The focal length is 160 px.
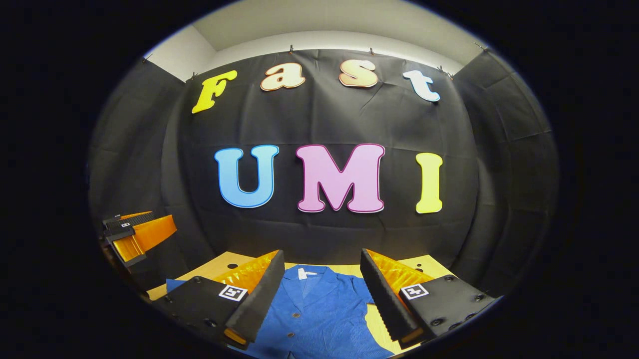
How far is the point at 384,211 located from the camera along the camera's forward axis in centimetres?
64.4

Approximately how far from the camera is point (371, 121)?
0.65m

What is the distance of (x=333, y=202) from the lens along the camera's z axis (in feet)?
2.13

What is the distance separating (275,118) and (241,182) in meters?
0.37

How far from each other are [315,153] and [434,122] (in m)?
0.68

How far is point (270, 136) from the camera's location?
0.67 metres

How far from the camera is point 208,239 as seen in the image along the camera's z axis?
70.1cm

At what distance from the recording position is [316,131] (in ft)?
2.16

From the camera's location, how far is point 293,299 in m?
0.41

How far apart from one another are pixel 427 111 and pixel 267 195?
3.167ft

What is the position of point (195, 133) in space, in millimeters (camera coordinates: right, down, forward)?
(-670, -303, 627)

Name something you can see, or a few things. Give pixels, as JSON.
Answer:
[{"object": "shirt", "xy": [314, 311]}]

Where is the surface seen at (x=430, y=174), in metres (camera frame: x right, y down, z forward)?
(0.525, -0.050, 0.637)

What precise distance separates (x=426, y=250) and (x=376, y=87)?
101.7cm

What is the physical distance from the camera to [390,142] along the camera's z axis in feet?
2.13
